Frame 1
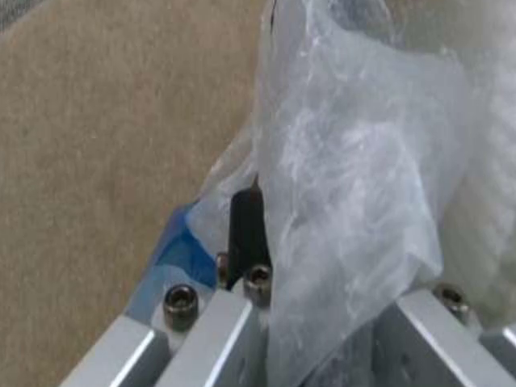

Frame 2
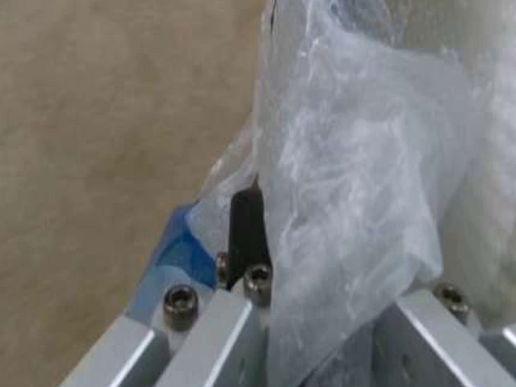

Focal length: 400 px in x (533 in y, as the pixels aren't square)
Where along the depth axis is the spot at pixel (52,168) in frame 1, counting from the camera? 39.5 centimetres.
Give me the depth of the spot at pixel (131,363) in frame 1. 7.5 centimetres.
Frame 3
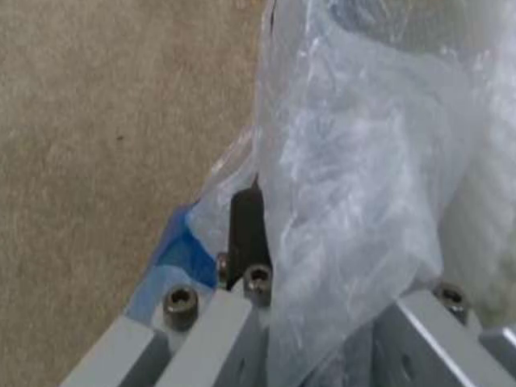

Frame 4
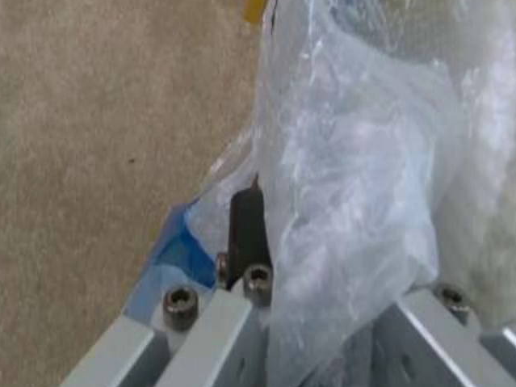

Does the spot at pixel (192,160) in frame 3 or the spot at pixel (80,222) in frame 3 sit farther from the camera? The spot at pixel (192,160) in frame 3.
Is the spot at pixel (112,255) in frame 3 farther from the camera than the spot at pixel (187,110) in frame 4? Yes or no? No.
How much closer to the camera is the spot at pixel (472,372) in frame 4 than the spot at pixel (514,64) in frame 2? 6.1 centimetres.
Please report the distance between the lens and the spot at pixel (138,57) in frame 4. 51.8 centimetres.
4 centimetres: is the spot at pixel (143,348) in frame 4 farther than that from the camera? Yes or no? Yes.
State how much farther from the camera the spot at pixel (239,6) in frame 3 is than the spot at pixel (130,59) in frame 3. 9.2 centimetres.
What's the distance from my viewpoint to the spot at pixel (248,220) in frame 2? 12.0 centimetres.
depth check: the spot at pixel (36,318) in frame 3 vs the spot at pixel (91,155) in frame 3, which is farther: The spot at pixel (91,155) in frame 3.
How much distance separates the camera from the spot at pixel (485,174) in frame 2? 12.8 centimetres.
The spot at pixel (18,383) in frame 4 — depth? 33.9 centimetres.
